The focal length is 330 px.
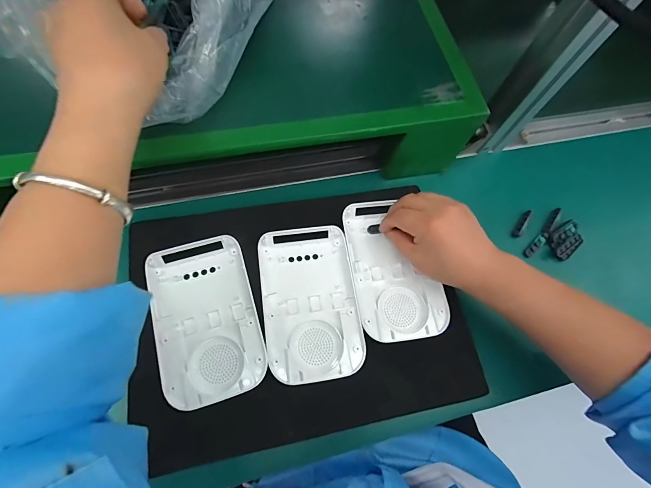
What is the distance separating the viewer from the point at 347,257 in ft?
1.176

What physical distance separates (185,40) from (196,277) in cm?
22.5

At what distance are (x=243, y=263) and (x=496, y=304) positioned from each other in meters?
0.253

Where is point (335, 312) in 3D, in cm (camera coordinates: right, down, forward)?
(1.1, 7.2, 34.3)

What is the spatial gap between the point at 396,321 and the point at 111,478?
266mm

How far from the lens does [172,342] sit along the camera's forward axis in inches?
12.35

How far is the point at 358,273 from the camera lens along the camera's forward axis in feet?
1.158

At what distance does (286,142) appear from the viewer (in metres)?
0.346

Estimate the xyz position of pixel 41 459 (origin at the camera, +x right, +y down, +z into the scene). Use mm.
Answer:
(-117, 89, 135)

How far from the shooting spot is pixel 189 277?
346 millimetres

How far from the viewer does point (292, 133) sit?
1.125 feet

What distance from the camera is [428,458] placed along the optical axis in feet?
1.205

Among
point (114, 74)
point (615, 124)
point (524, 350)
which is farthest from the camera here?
point (615, 124)

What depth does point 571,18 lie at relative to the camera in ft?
1.000

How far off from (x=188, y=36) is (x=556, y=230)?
0.459 m

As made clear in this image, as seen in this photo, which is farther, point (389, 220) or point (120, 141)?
point (389, 220)

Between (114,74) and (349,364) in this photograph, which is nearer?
(114,74)

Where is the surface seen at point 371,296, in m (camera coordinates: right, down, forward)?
(0.048, 0.056, 0.344)

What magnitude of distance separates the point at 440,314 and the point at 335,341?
0.373 feet

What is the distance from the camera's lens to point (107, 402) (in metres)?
0.175

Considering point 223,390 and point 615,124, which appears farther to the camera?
point 615,124

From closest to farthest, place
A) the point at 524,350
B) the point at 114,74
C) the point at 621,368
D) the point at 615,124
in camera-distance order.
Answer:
the point at 114,74
the point at 621,368
the point at 524,350
the point at 615,124

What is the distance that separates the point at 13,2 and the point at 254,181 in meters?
0.258
